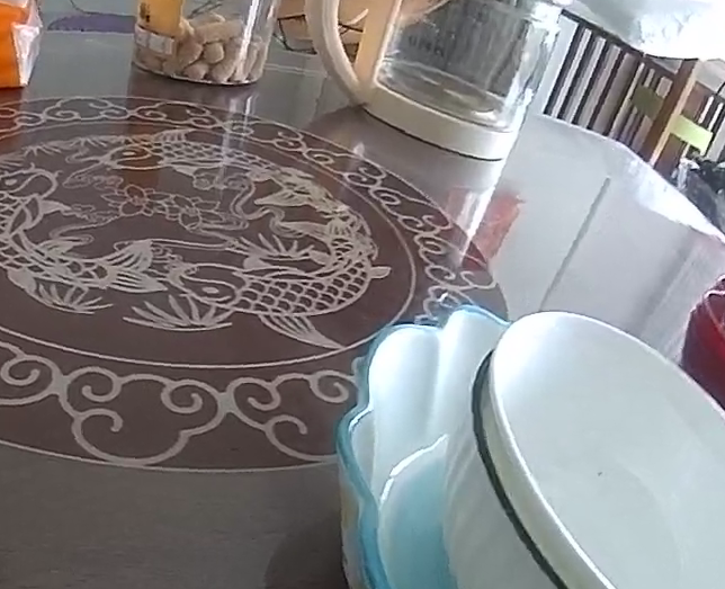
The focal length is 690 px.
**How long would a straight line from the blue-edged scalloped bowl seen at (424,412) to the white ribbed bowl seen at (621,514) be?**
72 mm

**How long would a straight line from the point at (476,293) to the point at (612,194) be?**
370 mm

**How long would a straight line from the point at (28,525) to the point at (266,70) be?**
501 mm

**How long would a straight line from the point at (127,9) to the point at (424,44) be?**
2444 mm

